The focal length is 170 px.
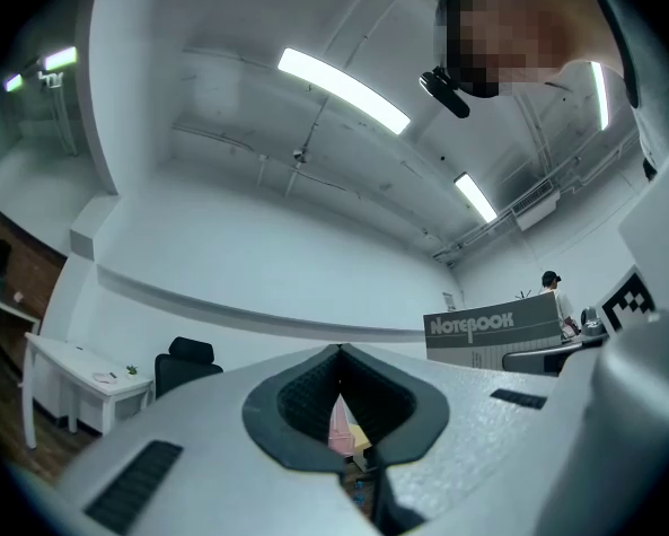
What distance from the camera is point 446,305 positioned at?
2.967 m

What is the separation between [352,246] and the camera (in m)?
2.390

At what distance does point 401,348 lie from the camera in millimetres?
2155

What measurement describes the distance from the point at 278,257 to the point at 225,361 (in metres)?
1.109

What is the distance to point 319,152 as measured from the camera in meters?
1.959

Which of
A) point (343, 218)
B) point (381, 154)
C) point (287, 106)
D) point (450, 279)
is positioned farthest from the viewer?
point (450, 279)

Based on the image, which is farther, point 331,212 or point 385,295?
point 331,212

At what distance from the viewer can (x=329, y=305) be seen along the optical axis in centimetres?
180.5

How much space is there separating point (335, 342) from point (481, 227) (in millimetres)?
3620

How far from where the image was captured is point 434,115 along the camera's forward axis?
1473 millimetres

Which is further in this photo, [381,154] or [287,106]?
[381,154]

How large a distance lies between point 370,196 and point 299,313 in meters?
1.875

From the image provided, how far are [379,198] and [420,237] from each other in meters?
1.213

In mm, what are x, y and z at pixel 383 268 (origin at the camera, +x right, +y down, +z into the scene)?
(732, 2, 2511)

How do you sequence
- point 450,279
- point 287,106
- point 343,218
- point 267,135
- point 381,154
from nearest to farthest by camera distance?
1. point 287,106
2. point 267,135
3. point 381,154
4. point 343,218
5. point 450,279

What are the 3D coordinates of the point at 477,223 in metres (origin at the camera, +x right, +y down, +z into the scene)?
(3.008, -0.903, 2.878)

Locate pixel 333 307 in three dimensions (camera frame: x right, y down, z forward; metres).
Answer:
(-0.012, 0.428, 1.814)

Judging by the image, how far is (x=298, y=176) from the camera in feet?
6.662

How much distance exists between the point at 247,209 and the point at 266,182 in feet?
1.736

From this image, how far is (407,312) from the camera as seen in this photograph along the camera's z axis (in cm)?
234.7

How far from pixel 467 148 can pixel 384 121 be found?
1.600m

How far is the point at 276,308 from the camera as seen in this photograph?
1519 mm

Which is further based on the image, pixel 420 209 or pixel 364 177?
pixel 420 209
